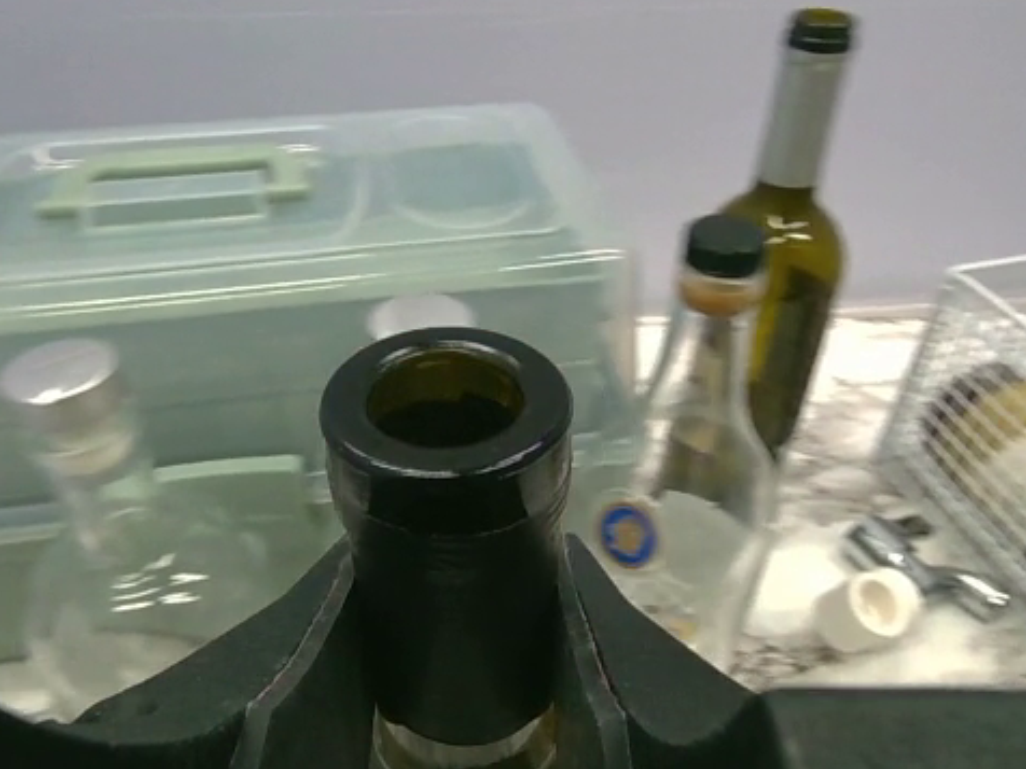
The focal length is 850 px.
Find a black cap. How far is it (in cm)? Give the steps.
Location: (725, 248)
Edges: (687, 240), (764, 253)
Apparent span = √((764 - 687)² + (253 - 240)²) = 78 px
Real span ≈ 2.5 cm
Depth = focal length × real span / apparent span = 850 × 2.5 / 78 = 27.2 cm
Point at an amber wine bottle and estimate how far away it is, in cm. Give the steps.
Location: (779, 205)
Edges: (774, 455), (794, 16)
Apparent span = √((794 - 774)² + (455 - 16)²) = 439 px
Real span ≈ 21.7 cm
Depth = focal length × real span / apparent span = 850 × 21.7 / 439 = 42.0 cm
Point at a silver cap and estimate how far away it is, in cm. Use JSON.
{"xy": [63, 388], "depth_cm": 24.2}
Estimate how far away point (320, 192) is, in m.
0.399
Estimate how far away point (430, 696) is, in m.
0.119
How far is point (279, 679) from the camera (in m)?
0.082
